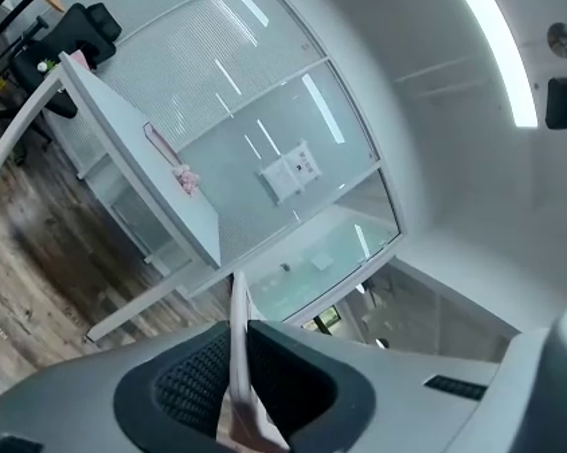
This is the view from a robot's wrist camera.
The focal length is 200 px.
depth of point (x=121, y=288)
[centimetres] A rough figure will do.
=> 103 centimetres
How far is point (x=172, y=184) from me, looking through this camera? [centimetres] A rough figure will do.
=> 79 centimetres
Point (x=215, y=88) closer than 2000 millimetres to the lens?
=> Yep
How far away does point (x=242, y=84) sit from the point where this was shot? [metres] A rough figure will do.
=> 1.46 metres
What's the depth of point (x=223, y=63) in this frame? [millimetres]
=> 1363 millimetres
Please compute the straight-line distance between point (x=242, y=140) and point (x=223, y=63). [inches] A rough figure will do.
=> 27 inches
